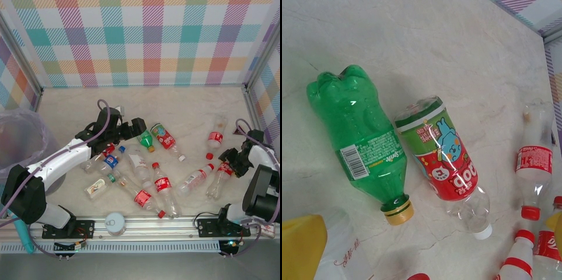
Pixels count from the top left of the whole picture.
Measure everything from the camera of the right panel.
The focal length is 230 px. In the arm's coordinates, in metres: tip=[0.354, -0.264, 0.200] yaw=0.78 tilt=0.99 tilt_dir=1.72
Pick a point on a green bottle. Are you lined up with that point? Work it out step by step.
Green bottle: at (360, 134)
Spot straight below the gripper: (339, 218)
Offset right in the picture: about 0.011 m
Offset up in the picture: about 0.071 m
Picture right, in the arm's axes = (cos(yaw), sin(yaw)) = (cos(0.78), sin(0.78)) = (0.711, 0.703)
Picture up, in the arm's axes = (-sin(yaw), cos(yaw)) = (-0.703, 0.711)
Move = offset right * picture right + offset up * picture up = 0.011 * (0.711, 0.703) + 0.071 * (-0.703, 0.711) = (-0.042, 0.058) m
Target = tip + move = (0.354, -0.264) + (-0.042, 0.058) = (0.312, -0.206) m
Distance to move = sqrt((-0.042)^2 + 0.058^2) = 0.072 m
Lined up (within 0.02 m)? 0.072 >= 0.02, so no
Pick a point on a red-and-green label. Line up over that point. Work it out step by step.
Red-and-green label: at (445, 160)
Spot straight below the gripper: (339, 218)
Offset right in the picture: about 0.107 m
Offset up in the picture: about 0.059 m
Picture right, in the arm's axes = (cos(yaw), sin(yaw)) = (cos(0.78), sin(0.78)) = (0.711, 0.703)
Picture up, in the arm's axes = (-sin(yaw), cos(yaw)) = (-0.703, 0.711)
Move = offset right * picture right + offset up * picture up = 0.107 * (0.711, 0.703) + 0.059 * (-0.703, 0.711) = (0.035, 0.117) m
Target = tip + move = (0.354, -0.264) + (0.035, 0.117) = (0.389, -0.147) m
Distance to move = sqrt(0.035^2 + 0.117^2) = 0.122 m
Lined up before moving (within 0.02 m)? 0.122 >= 0.02, so no
